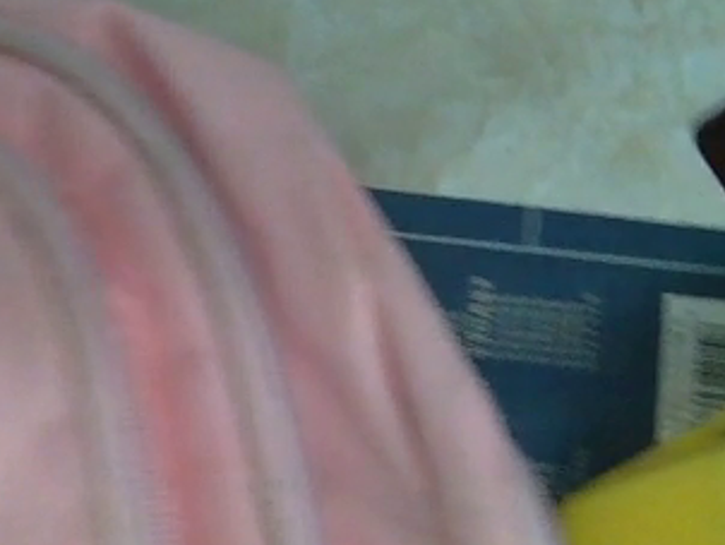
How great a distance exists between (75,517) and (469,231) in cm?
10.0

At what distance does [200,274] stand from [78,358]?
2.8 centimetres

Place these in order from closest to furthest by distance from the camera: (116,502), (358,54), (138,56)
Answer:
1. (116,502)
2. (138,56)
3. (358,54)

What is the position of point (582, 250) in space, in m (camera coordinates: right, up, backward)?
(0.046, 0.004, -0.206)

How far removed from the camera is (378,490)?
0.176 metres

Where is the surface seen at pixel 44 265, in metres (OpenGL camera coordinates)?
(-0.059, 0.001, -0.171)

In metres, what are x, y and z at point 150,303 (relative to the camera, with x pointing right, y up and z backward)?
(-0.041, -0.006, -0.177)

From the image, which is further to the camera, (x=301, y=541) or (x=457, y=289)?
(x=457, y=289)

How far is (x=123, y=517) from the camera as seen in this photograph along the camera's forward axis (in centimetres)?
16.2

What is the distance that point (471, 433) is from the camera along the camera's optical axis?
17.4 centimetres

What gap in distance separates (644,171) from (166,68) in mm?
376

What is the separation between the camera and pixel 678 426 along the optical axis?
196mm

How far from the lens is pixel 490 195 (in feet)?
1.562

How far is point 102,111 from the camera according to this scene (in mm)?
187

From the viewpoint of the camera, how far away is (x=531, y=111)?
496 millimetres

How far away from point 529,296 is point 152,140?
8.4 cm

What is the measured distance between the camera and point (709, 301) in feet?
0.668

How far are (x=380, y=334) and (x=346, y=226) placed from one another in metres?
0.023

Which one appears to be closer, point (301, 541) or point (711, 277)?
point (301, 541)

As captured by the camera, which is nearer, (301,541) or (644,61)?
(301,541)

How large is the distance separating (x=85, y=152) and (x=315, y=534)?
3.40 inches

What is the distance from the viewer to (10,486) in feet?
0.533

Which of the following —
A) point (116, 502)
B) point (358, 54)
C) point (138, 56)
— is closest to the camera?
point (116, 502)
